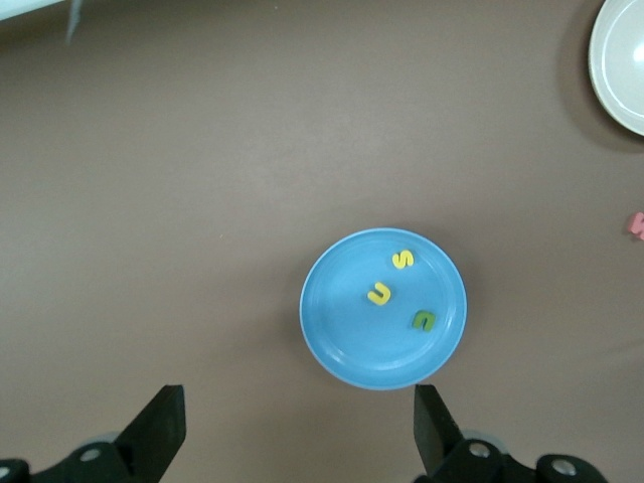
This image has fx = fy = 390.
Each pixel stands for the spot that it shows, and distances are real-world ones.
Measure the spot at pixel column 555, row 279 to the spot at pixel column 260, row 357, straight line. About 380 mm apart.
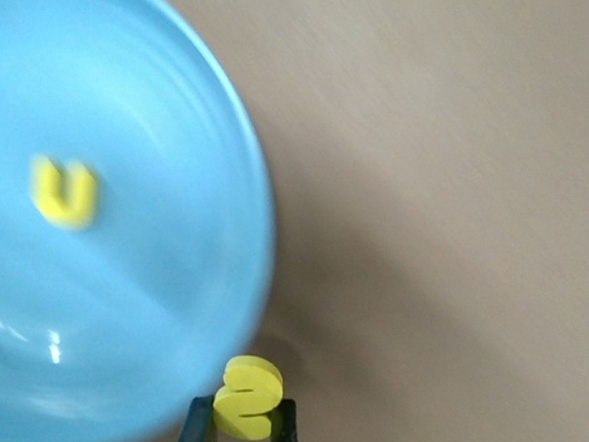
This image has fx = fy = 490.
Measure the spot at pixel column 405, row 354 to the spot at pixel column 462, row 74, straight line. About 114 mm apart.
